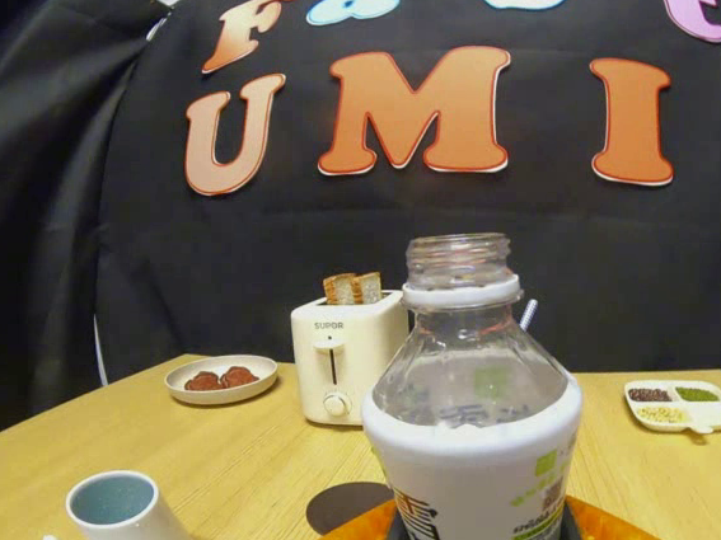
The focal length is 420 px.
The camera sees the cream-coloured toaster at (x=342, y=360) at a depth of 17.2 in.
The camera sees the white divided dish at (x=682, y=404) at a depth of 13.8 in.
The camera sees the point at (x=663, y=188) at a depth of 21.0 in.
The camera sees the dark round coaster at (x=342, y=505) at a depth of 11.5 in.
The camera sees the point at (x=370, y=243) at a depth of 28.3 in.
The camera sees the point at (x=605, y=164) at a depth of 22.4 in.
